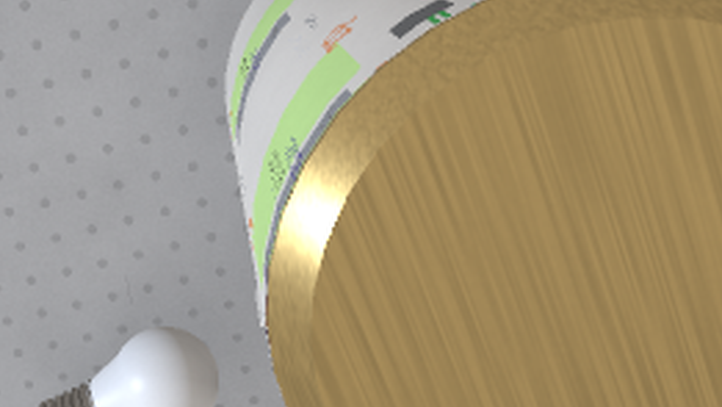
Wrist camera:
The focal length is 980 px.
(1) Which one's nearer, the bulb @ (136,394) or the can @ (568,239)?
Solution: The can.
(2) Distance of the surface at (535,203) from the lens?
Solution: ~0.097 m.
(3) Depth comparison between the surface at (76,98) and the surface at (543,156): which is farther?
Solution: The surface at (76,98).
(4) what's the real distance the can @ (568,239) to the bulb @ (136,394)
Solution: ~0.131 m.
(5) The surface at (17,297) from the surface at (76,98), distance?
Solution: ~0.049 m.
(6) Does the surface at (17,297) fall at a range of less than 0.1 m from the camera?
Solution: No.
